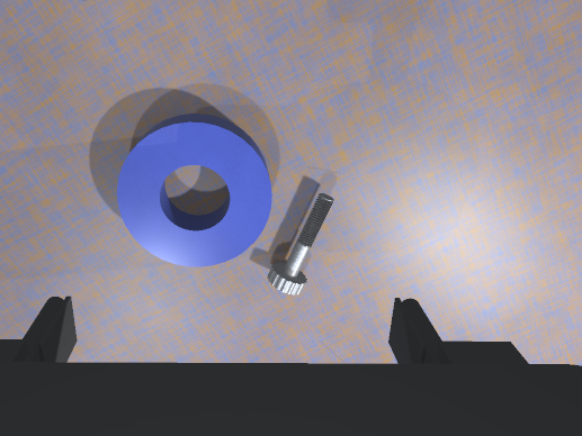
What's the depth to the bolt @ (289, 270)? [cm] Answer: Roughly 24.9 cm from the viewpoint.
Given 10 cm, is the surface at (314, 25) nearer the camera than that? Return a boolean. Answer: false
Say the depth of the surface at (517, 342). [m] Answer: Somewhere near 0.297 m.
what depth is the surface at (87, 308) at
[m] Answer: Close to 0.260 m.
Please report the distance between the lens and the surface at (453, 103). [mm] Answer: I'd say 239 mm.
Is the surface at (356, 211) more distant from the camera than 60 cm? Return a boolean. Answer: false
